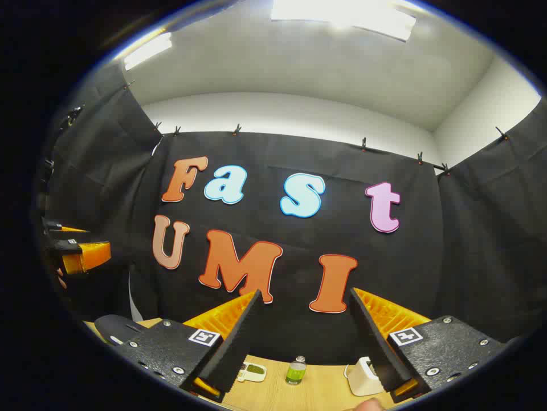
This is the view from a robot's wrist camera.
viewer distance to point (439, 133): 1832 mm
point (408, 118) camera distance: 1996 mm
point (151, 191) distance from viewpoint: 894 mm
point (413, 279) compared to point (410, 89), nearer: Point (413, 279)
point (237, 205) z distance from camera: 835 mm
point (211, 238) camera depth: 778 mm
